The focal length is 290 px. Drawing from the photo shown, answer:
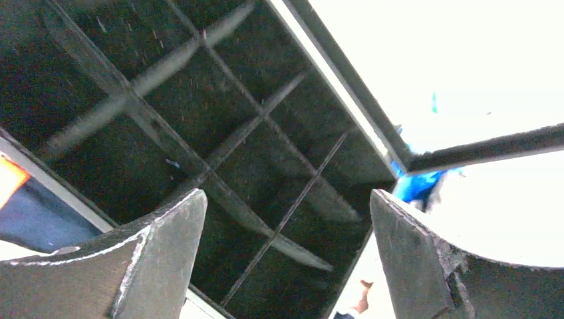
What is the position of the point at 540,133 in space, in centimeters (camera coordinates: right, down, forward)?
(22.5, -2.3, 25.2)

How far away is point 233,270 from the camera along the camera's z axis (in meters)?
0.26

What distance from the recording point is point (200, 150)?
290 millimetres

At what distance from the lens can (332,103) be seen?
31.7cm

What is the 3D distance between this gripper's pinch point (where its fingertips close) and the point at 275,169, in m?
0.18

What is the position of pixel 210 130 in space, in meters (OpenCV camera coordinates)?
(-0.079, -0.030, 0.297)

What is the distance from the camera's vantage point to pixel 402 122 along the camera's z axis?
0.42m

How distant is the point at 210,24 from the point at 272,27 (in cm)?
6.4

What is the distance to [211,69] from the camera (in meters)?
0.27

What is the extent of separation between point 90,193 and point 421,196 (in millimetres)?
440

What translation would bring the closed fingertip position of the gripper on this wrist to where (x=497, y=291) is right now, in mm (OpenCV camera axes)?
(43, 8, -91)

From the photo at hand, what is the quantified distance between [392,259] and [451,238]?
3.8cm

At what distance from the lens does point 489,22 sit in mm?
385

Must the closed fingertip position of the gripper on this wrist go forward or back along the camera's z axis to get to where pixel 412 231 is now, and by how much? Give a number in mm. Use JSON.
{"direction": "back", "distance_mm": 51}

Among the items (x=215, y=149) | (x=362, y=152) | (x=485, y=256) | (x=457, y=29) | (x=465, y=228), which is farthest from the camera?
(x=465, y=228)

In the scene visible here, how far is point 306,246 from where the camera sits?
349 mm

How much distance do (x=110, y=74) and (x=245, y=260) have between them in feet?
0.61

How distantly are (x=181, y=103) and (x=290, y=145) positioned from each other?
116 mm

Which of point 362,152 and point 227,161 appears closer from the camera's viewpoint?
point 227,161

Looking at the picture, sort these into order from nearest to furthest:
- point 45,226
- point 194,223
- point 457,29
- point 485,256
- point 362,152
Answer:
1. point 485,256
2. point 194,223
3. point 45,226
4. point 362,152
5. point 457,29

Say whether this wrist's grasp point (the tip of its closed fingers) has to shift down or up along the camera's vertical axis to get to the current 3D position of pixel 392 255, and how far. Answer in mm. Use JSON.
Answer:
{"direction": "down", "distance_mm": 20}

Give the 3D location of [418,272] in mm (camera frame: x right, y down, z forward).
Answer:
(43, 37, 93)

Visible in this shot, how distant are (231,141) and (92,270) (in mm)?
211

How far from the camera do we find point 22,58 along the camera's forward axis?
22.2 centimetres

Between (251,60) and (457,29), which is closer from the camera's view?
(251,60)

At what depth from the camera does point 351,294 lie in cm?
36.4

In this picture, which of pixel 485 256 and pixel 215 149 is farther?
pixel 215 149
